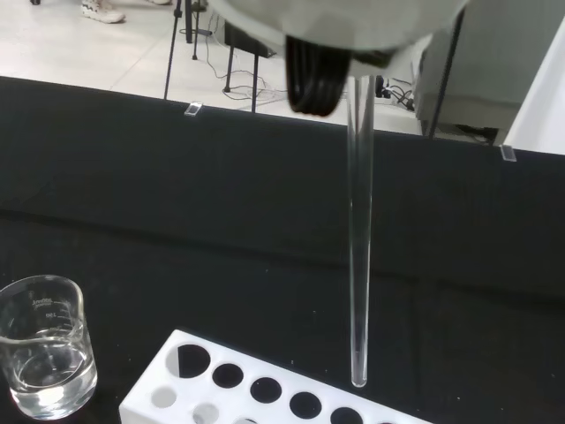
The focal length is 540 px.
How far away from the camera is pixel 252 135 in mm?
822

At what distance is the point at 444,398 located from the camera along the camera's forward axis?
1.571 feet

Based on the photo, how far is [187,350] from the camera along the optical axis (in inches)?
15.66

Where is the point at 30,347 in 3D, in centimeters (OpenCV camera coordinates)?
(-17.5, 9.3, 37.4)

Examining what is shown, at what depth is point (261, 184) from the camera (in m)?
0.719

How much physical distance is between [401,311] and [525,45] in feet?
6.013

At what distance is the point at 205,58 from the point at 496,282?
2632mm

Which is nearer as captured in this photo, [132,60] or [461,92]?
[461,92]

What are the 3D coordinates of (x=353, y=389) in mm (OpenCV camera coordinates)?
(60, 155, 477)

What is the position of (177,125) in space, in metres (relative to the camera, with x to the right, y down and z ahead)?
(-0.164, -0.133, 0.825)

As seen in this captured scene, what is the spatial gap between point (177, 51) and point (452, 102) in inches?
61.68

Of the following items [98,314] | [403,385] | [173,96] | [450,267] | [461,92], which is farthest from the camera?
[173,96]

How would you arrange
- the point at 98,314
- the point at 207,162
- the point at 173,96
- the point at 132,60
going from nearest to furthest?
the point at 98,314 < the point at 207,162 < the point at 173,96 < the point at 132,60

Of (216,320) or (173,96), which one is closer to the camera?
(216,320)

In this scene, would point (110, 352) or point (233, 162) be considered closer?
point (110, 352)

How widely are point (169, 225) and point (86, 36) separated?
281.2 centimetres

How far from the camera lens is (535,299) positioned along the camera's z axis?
1.932 feet

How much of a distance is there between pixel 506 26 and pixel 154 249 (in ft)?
6.155

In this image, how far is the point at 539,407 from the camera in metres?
0.480

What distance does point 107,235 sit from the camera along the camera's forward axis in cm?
61.3

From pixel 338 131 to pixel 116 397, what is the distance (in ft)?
1.769

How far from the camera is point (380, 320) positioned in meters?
0.545

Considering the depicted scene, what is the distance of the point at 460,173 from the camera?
78.2 centimetres
